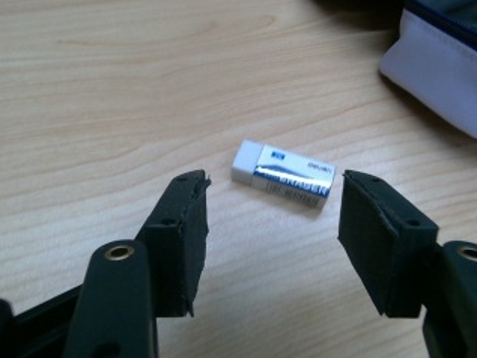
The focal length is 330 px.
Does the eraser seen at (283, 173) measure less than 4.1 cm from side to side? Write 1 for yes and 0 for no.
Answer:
1
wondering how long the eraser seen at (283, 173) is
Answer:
Around 4.2 cm.
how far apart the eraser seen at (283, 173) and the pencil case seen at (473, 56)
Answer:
Around 10.0 cm.
